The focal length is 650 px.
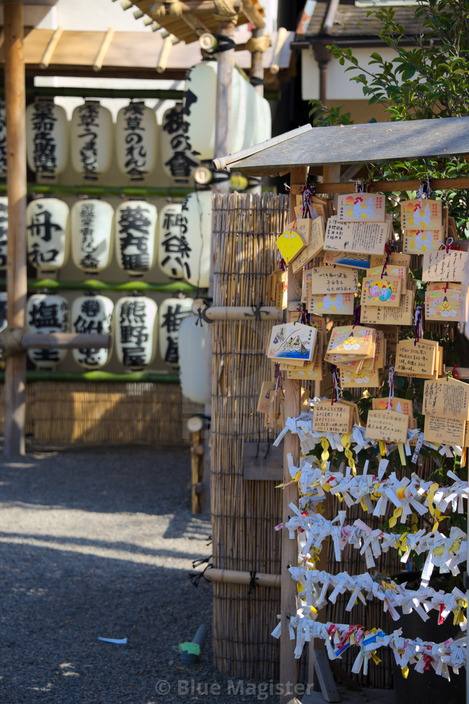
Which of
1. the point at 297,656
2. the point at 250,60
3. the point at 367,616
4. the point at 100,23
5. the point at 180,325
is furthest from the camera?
the point at 100,23

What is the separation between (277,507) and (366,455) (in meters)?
0.79

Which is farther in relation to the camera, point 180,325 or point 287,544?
point 180,325

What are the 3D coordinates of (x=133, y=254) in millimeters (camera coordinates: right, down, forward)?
(-1214, -1176, 7793)

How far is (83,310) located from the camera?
8.02 m

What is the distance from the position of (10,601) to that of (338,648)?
2.29m

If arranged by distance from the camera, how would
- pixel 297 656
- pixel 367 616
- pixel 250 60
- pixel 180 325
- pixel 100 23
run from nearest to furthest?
pixel 297 656
pixel 367 616
pixel 180 325
pixel 250 60
pixel 100 23

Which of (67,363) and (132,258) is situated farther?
(67,363)

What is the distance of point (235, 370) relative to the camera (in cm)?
323

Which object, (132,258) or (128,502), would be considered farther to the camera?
(132,258)

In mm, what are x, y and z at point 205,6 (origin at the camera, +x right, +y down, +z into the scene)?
(-233, -2801, 5254)

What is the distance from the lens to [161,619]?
3.75m

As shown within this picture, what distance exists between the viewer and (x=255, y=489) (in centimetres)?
322

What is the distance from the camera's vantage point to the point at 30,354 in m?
8.09

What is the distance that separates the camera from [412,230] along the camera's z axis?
2.42 meters

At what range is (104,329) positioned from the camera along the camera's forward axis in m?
8.05

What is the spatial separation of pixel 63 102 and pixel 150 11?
13.7ft

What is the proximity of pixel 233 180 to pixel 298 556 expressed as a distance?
4.10 metres

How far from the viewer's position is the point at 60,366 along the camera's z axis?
945 cm

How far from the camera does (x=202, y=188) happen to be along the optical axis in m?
6.16

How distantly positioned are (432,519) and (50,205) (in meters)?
6.34

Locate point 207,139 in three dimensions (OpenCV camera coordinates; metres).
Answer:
(-0.23, -1.88, 5.71)

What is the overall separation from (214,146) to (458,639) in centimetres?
444
